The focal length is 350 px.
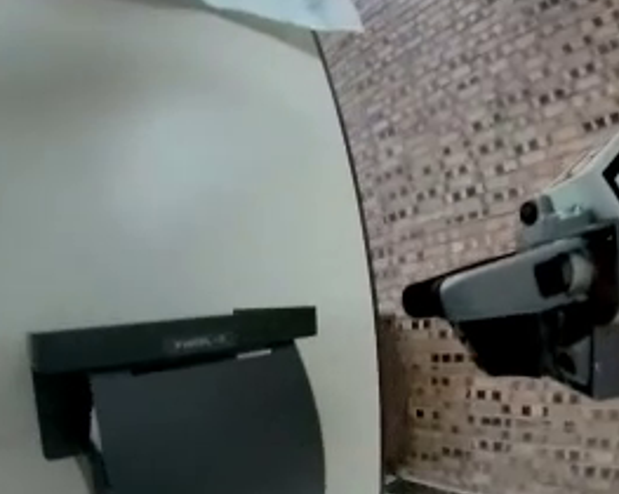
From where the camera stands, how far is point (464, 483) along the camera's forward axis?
1.510 meters

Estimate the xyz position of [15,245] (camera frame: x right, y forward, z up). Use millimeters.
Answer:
(-202, 195, 11)

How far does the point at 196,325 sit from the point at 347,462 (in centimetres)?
31.7

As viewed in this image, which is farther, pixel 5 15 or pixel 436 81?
pixel 436 81

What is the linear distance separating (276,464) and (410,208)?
210.9 centimetres

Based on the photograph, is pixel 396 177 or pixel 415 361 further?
pixel 396 177

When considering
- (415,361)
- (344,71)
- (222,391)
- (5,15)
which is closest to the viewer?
(222,391)

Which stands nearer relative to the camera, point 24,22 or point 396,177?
point 24,22

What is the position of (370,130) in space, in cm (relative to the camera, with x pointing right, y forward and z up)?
(39.5, 237.0, 71.7)

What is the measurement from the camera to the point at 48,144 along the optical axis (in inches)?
9.19

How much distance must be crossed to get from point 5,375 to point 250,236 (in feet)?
0.826

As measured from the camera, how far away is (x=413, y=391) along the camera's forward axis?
180.5 cm

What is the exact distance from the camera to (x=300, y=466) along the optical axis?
0.184 metres

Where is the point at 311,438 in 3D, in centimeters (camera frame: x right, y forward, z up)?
(0.8, 19.7, -11.1)

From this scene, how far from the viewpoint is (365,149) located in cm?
239.6

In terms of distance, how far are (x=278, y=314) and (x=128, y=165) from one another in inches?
7.30

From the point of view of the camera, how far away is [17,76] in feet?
0.753

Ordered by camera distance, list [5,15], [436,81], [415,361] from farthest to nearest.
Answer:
[436,81], [415,361], [5,15]

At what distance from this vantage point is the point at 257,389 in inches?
7.30

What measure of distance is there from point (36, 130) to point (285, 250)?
261 mm

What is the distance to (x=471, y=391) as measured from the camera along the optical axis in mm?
1610

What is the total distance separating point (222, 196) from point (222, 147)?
0.185 feet

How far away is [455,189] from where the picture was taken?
6.540 ft
